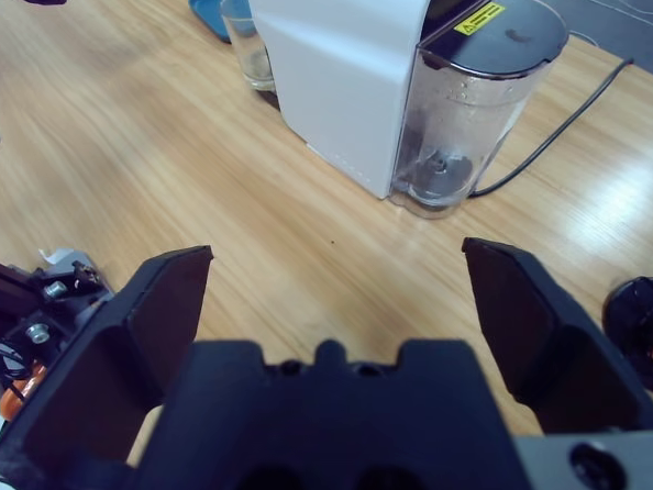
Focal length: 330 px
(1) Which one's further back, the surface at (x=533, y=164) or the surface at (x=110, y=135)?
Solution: The surface at (x=110, y=135)
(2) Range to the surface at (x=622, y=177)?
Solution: 0.364 metres
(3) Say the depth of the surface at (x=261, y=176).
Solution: 0.392 metres
